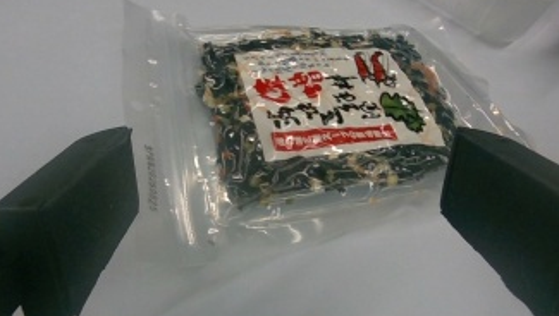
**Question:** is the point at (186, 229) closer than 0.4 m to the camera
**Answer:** Yep

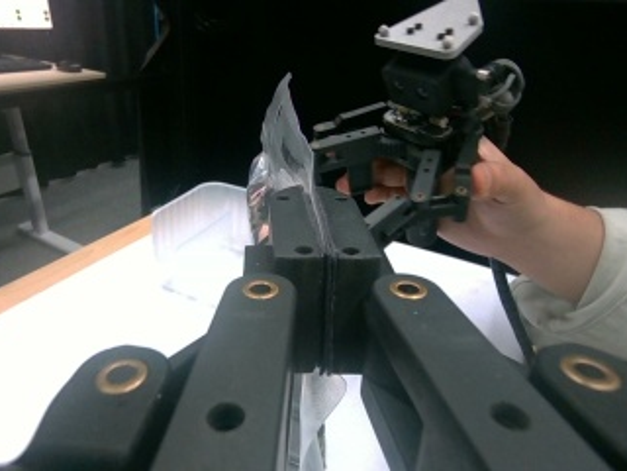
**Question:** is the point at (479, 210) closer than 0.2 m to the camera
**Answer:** Nope

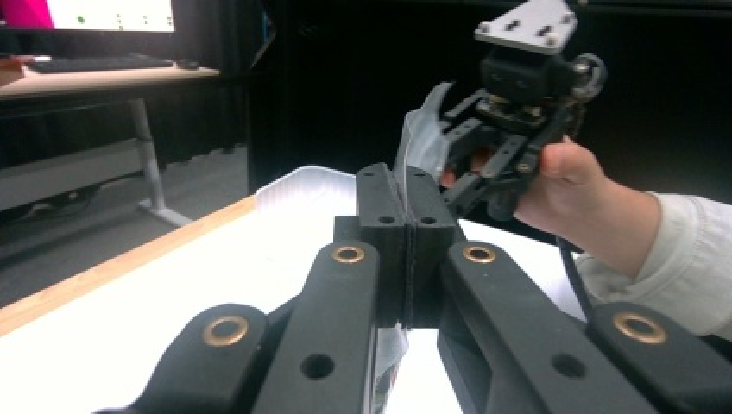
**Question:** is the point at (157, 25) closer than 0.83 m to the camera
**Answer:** Nope

